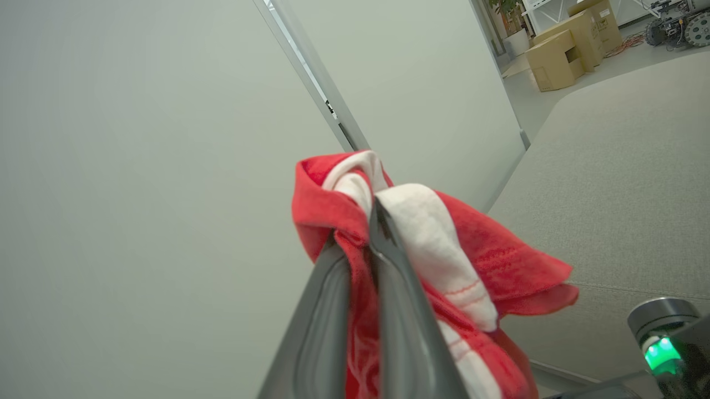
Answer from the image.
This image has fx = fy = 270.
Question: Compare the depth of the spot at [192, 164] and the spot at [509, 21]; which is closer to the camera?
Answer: Pretty sure it's the spot at [192, 164].

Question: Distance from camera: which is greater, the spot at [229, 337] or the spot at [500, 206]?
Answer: The spot at [500, 206].

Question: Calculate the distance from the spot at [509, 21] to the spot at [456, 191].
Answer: Roughly 4315 mm.

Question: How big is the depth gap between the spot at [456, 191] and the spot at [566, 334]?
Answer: Roughly 558 mm.

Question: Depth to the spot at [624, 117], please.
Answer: 699 mm.

